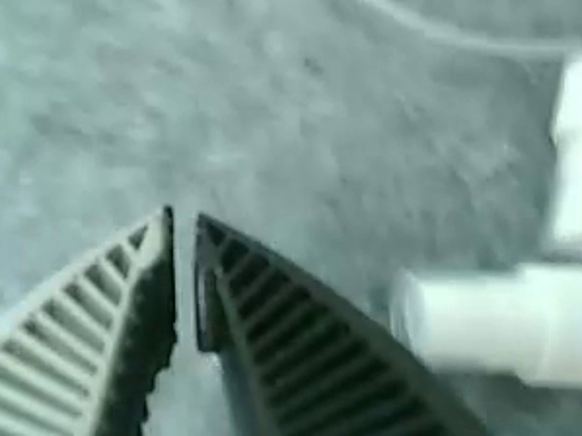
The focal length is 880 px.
<question>Work out how far point 61,335 is from the camera's viewpoint.
A) 0.443 m B) 0.104 m C) 0.214 m</question>
<answer>B</answer>
<question>i need the depth for point 57,104
A) 0.180 m B) 0.409 m C) 0.271 m D) 0.119 m</question>
<answer>A</answer>
<question>Guess how far point 378,16 is from the lens.
A) 0.646 m B) 0.190 m C) 0.351 m D) 1.192 m</question>
<answer>B</answer>
<question>camera to point 80,310 longer than camera to point 454,22?
A) Yes B) No</question>
<answer>B</answer>
<question>the depth at point 294,218?
A) 0.539 m B) 0.308 m C) 0.101 m D) 0.176 m</question>
<answer>D</answer>
<question>In the actual world, point 438,407 is how far from point 378,16?
A) 0.115 m B) 0.053 m C) 0.025 m</question>
<answer>A</answer>
<question>how far point 61,335 from point 57,104
A) 0.009 m B) 0.087 m C) 0.040 m D) 0.019 m</question>
<answer>B</answer>
